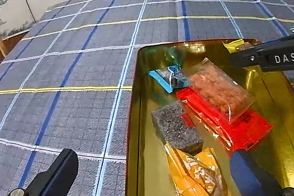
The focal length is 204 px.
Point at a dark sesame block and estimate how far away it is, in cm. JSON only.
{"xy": [178, 127], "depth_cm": 20.2}
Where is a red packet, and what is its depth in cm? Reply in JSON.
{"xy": [225, 125], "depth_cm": 20.9}
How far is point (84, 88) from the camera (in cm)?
30.4
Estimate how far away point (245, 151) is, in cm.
10.1
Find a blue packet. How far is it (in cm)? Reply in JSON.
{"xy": [165, 76], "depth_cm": 26.2}
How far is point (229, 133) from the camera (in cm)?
20.2
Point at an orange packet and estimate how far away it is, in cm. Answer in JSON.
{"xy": [198, 179], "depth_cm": 15.3}
